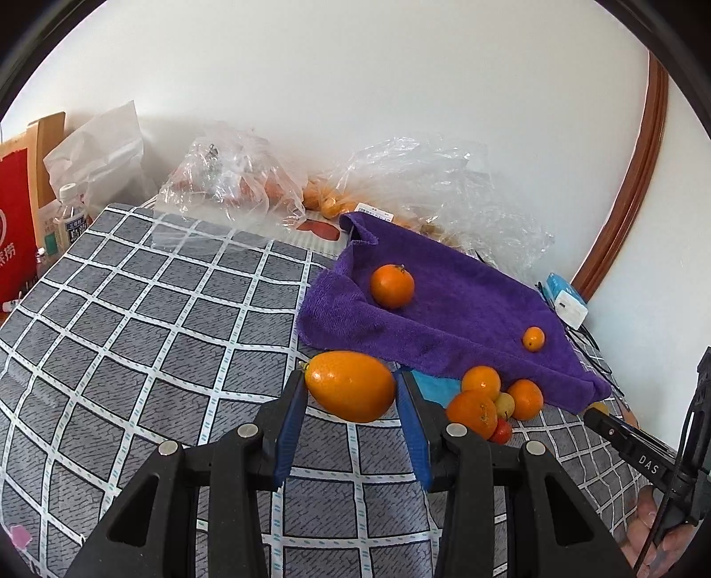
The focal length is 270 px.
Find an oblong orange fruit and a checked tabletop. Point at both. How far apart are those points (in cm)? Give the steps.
Oblong orange fruit: at (350, 386), depth ≈ 10.5 cm
Checked tabletop: at (133, 320), depth ≈ 14.8 cm
Difference across the image ≈ 15.4 cm
Depth difference = 14.8 - 10.5 = 4.3 cm
Straight-line distance = √(difference across the image² + depth difference²) = √(15.4² + 4.3²) = 16.0 cm
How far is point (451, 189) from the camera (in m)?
0.426
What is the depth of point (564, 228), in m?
0.500
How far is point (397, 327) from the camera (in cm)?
19.3
